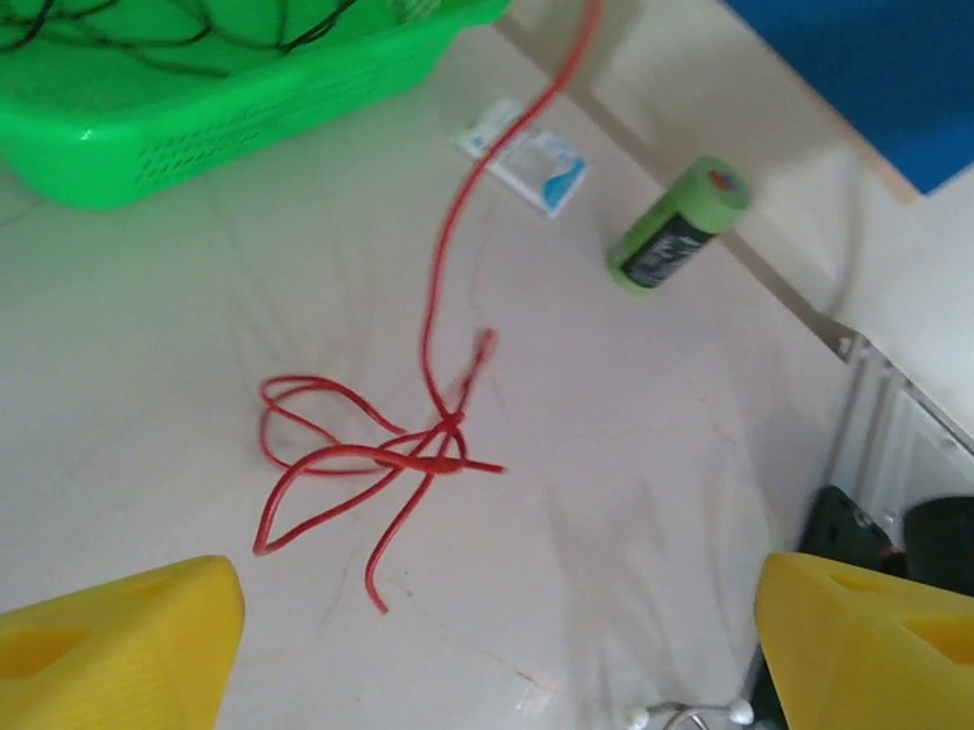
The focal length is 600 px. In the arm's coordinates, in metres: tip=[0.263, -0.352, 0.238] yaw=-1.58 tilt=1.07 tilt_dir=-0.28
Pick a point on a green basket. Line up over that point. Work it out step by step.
Green basket: at (102, 130)
Going straight down, the gripper lands at: (285, 683)
Gap right in the image: about -0.119 m
Gap up in the image: about 0.190 m
Image right, in the arm's axes = (cos(yaw), sin(yaw)) = (cos(-1.58), sin(-1.58)) = (-0.009, -1.000)
Image up, in the arm's axes = (-sin(yaw), cos(yaw)) = (1.000, -0.009)
Move = gap right * image right + gap up * image up = -0.119 * (-0.009, -1.000) + 0.190 * (1.000, -0.009) = (0.191, 0.117) m
Goal = tip + move = (0.263, -0.352) + (0.191, 0.117) = (0.454, -0.235) m
Distance to move = sqrt(0.191^2 + 0.117^2) = 0.224 m
Lined up already (within 0.02 m)? 0.224 >= 0.02, so no
